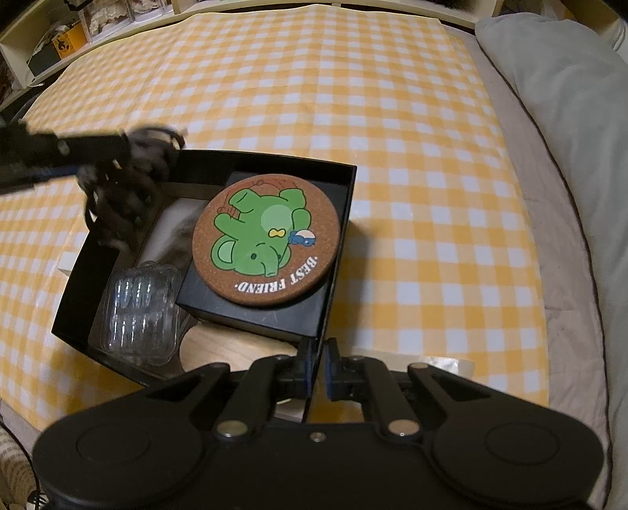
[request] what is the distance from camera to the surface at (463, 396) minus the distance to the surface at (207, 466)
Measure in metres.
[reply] The difference in camera distance, the surface at (463, 396) minus the surface at (207, 466), is 0.03 metres.
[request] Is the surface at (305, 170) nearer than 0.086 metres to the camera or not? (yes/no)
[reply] No.
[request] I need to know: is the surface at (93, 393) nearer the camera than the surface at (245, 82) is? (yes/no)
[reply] Yes.
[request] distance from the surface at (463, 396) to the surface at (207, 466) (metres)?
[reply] The estimated distance from the surface at (207, 466) to the surface at (463, 396) is 0.07 metres.
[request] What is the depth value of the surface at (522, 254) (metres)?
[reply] From where the picture was taken, the surface at (522, 254) is about 0.24 metres away.
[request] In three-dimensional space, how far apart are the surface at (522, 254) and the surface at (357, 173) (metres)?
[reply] A straight line from the surface at (522, 254) to the surface at (357, 173) would be 0.18 metres long.
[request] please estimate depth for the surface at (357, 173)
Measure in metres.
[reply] From where the picture was taken, the surface at (357, 173) is about 0.27 metres away.
